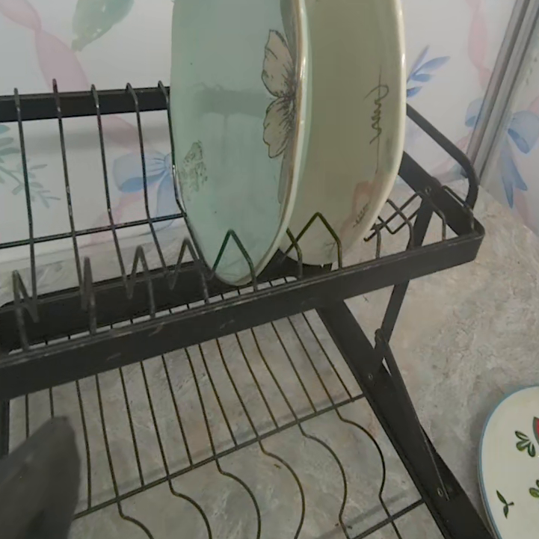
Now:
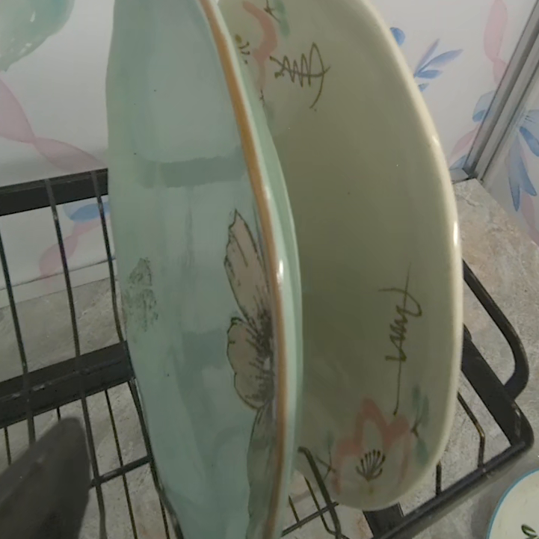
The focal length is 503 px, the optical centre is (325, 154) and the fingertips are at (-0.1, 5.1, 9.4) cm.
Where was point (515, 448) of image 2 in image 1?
[472, 236]
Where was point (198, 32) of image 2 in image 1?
out of view
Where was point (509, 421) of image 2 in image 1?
[463, 222]
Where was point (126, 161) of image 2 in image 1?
[186, 76]
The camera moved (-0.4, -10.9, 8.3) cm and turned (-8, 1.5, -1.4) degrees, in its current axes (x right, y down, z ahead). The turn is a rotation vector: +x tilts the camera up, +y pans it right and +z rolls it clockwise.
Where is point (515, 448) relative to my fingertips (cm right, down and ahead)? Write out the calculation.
Match in image 1: (472, 236)
Lens distortion: small
Without the rotation = (472, 236) rotated by (8, -1.5, 1.4) degrees = (455, 168)
Disparity in y = 168 - 448 = -280 px
Pixels from centre = 168 - 154 = 14 px
Depth = (focal length × move down - pixels from centre × move ahead) / disparity = (503 × (-10.9) - 14 × 8.3) / (-280) = (-5482.7 - 116.2) / (-280) = -5598.9 / (-280) = 20.0 cm
Right of the camera ≈ 7.6 cm
Down from the camera ≈ 10.9 cm
Offset = (right, down, depth) - fingertips = (7.6, 10.9, 20.0) - (-0.1, 5.1, 9.4) = (7.7, 5.8, 10.6) cm
If I closed now, would that point be between the fingertips? no
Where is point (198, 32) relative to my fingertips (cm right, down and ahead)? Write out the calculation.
Match in image 1: out of view, so can't triangulate
Depth by eye ≈ 13.3 cm
Right of the camera ≈ -3.4 cm
Down from the camera ≈ -3.0 cm
Offset = (right, down, depth) - fingertips = (-3.4, -3.0, 13.3) - (-0.1, 5.1, 9.4) = (-3.3, -8.1, 3.9) cm
If I closed now, would that point be between the fingertips? no
